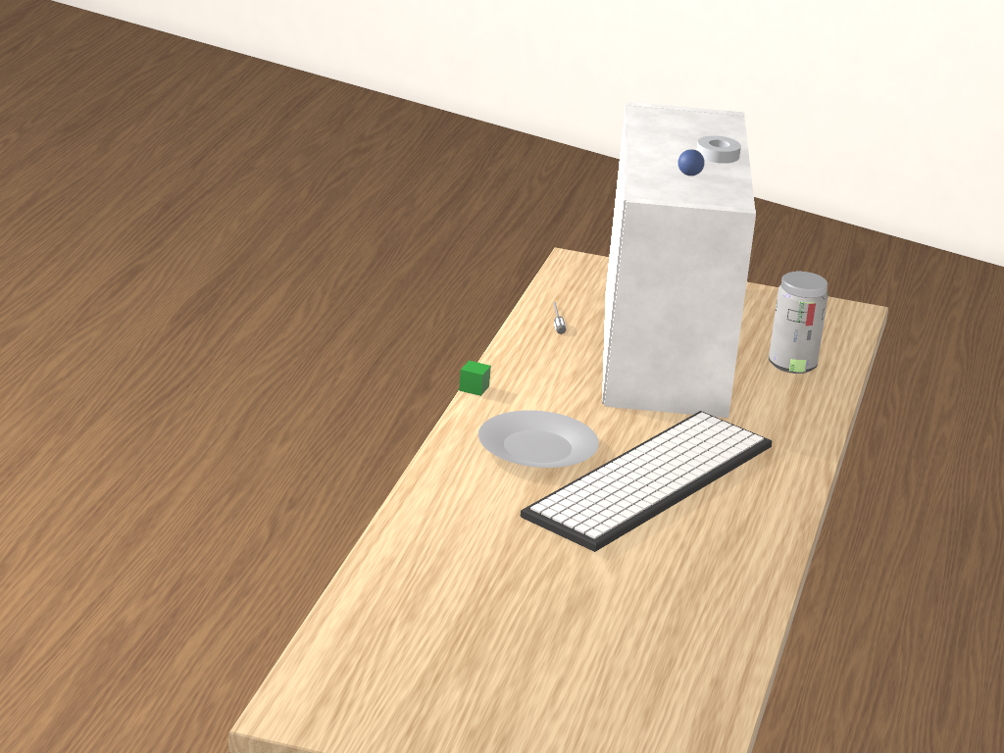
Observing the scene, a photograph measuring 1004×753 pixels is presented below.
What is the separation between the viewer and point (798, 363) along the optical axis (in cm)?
372.1

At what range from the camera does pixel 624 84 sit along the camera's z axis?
629.7cm

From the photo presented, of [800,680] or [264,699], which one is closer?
[264,699]

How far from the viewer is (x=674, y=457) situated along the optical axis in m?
3.418

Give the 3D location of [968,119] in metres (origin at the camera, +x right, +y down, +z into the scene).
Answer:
(1.147, -0.633, 5.833)

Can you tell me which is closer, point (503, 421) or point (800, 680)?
point (503, 421)

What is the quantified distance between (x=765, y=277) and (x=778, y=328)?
2.047 meters

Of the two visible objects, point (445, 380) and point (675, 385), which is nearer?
point (675, 385)

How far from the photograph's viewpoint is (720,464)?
11.196 feet

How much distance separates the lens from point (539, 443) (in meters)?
3.452

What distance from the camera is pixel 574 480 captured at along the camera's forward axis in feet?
10.954

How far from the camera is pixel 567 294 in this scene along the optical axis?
3.939 m

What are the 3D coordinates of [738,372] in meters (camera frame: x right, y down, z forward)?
(0.372, -0.007, 3.725)

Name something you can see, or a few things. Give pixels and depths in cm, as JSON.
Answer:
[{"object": "block", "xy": [475, 377], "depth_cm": 357.4}, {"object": "plate", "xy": [538, 438], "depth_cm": 346.5}]

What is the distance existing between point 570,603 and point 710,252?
25.64 inches

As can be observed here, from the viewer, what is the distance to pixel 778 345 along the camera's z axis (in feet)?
12.222

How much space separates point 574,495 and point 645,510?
102 mm

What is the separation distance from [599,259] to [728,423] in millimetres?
632
